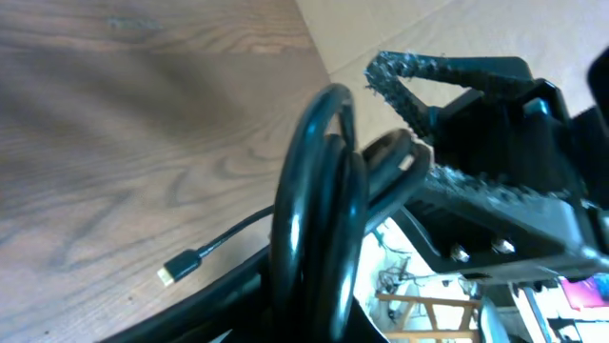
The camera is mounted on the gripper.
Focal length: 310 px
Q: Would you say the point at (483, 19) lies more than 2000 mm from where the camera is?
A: no
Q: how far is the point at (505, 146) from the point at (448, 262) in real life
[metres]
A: 0.066 m
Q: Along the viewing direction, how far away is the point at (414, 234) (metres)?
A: 0.145 m
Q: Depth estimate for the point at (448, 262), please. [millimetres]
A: 148 mm
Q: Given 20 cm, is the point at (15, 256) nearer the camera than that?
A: no
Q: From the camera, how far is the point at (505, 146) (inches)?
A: 6.1 in
